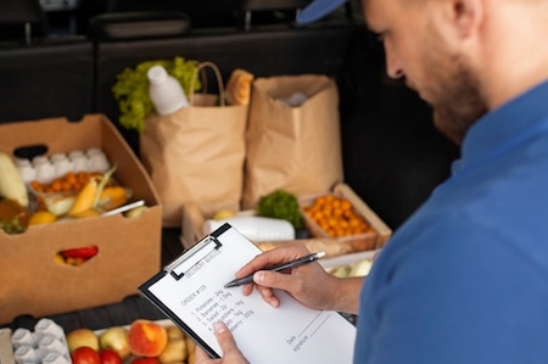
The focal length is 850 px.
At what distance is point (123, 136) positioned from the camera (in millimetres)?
2986

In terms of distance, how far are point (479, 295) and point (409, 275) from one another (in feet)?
0.23

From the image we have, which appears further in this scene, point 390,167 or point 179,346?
point 390,167

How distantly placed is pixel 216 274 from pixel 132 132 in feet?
4.91

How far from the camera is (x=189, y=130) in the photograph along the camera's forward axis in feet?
9.19

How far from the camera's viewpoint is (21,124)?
2.77m

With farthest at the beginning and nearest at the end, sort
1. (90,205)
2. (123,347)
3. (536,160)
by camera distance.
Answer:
(90,205) > (123,347) > (536,160)

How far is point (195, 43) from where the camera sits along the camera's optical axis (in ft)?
9.43

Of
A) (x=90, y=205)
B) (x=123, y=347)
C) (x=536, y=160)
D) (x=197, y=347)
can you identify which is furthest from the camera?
(x=90, y=205)

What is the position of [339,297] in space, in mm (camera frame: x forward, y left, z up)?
(1546, -118, -210)

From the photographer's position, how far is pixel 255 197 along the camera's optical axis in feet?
9.84

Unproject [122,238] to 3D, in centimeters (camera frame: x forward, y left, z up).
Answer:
(241, 43, -16)

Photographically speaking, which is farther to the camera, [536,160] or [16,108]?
[16,108]

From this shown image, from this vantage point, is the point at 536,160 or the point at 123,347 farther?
the point at 123,347

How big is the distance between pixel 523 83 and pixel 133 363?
1.54 meters

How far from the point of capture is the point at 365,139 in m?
3.04

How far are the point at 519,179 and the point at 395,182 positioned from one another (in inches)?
81.2

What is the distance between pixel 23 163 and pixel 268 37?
95 centimetres

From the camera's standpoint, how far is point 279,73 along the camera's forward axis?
3.09 meters

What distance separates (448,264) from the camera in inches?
33.1

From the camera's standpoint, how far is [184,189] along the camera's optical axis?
9.45 feet

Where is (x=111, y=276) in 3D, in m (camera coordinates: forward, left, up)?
(2.45, 0.47, -0.28)

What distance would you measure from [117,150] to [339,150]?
0.80 meters
